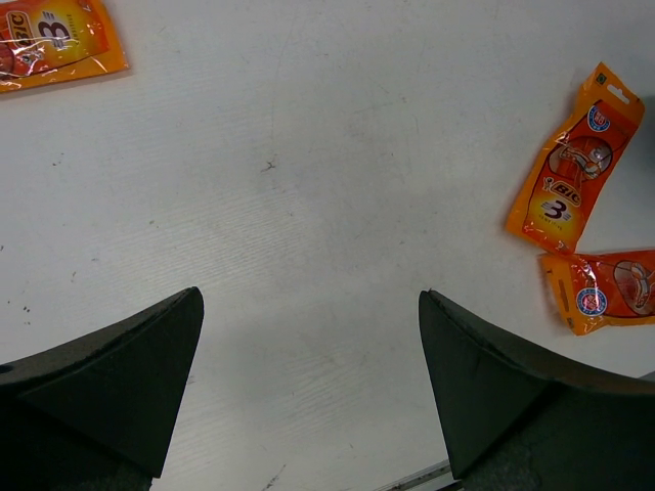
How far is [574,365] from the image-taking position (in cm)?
8.0

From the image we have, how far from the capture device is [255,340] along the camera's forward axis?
1.082 feet

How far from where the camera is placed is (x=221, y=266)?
0.331m

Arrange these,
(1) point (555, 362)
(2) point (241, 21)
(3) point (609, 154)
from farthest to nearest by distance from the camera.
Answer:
(3) point (609, 154), (2) point (241, 21), (1) point (555, 362)

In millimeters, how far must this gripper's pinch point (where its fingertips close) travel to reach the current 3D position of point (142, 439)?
71

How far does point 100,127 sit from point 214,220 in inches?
4.68

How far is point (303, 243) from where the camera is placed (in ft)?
1.121

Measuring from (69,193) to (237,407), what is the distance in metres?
0.218

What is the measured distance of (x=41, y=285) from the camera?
12.18 inches

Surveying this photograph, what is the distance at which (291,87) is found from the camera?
0.352 m

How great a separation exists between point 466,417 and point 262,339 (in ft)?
0.811

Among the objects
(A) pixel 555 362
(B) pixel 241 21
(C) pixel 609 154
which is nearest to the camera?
(A) pixel 555 362

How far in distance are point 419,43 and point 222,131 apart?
7.89 inches

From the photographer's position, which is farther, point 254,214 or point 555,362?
point 254,214

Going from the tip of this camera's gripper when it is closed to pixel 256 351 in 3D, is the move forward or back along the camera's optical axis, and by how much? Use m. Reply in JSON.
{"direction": "forward", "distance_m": 0.180}

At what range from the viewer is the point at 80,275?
0.314 meters

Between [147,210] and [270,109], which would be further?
[270,109]

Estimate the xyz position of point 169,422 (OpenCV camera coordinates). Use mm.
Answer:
(-46, 51, 119)

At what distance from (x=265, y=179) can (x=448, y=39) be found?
0.221 meters

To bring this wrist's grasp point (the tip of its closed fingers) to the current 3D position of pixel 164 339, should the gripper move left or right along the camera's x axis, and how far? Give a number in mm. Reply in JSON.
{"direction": "left", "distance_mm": 41}

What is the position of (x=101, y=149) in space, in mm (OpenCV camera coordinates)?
(-182, -81, 324)

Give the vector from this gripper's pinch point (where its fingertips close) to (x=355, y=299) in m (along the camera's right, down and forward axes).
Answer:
(0.031, 0.025, 0.195)

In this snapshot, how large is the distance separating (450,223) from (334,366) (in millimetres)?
163

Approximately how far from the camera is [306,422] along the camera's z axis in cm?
33.0

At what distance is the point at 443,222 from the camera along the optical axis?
1.187ft

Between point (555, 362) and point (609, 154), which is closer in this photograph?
point (555, 362)

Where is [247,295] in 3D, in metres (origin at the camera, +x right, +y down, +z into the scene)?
(-0.064, 0.037, 0.332)
